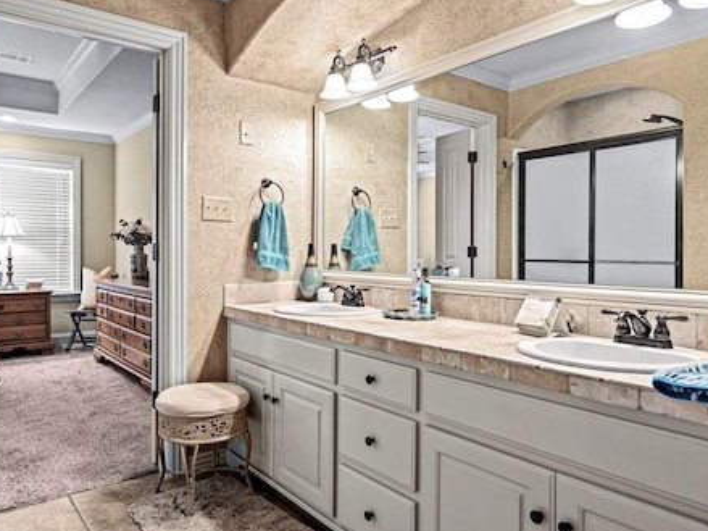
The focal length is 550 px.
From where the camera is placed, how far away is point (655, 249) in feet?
5.73

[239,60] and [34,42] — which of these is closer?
[239,60]

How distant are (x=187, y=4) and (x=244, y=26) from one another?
0.32 meters

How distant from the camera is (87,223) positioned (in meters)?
6.20

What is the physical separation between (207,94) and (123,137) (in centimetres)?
398

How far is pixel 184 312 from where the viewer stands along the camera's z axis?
2.62m

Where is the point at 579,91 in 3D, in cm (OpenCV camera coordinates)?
(78, -61, 195)

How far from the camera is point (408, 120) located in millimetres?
2610

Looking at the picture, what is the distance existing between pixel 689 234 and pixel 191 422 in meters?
1.87

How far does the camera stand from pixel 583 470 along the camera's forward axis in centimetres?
131

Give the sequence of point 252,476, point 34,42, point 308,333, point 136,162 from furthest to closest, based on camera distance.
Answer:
point 136,162
point 34,42
point 252,476
point 308,333

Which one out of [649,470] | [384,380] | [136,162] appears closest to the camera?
[649,470]

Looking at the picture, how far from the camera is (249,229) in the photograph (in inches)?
112

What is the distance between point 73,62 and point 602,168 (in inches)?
167

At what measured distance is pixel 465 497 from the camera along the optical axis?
156 centimetres

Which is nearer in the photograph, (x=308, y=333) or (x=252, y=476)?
(x=308, y=333)

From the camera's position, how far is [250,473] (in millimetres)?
2503

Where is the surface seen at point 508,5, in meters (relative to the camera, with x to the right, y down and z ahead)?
(0.59, -1.00, 2.13)

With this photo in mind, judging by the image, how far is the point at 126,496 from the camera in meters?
2.38

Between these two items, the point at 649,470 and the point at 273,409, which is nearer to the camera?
the point at 649,470

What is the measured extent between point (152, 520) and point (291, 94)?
2.19 metres

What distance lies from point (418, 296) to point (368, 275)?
55cm

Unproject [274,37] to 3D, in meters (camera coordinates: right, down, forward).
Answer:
(-0.38, -1.08, 2.54)
